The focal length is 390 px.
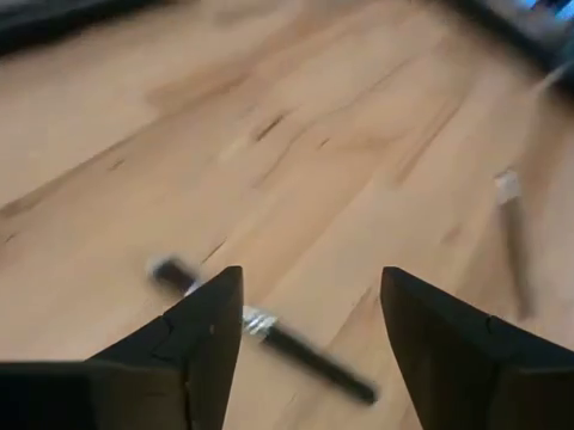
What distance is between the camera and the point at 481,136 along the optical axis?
36.7 centimetres

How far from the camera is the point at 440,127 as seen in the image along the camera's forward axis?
355 mm

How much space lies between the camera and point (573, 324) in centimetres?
28.0

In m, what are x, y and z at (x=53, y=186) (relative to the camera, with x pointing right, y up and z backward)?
(-0.129, 0.016, -0.210)

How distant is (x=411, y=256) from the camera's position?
10.44 inches

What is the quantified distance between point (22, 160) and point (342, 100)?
0.237 metres

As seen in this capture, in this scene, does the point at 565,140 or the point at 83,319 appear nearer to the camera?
the point at 83,319

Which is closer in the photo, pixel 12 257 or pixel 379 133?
pixel 12 257

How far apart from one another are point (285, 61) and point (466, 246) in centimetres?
21.0

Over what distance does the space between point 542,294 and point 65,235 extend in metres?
0.319

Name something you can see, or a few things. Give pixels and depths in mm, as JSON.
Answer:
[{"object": "silvery ferrule", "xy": [258, 321], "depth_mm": 208}]

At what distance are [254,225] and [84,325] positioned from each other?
0.348 feet

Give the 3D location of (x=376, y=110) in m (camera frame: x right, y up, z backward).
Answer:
(0.077, 0.091, -0.338)

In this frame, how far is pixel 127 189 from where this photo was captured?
0.735 ft

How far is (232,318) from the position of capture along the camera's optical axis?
88mm

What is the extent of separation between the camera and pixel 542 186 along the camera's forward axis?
35.6 centimetres

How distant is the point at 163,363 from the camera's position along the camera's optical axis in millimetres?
57

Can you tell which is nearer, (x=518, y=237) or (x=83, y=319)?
(x=83, y=319)
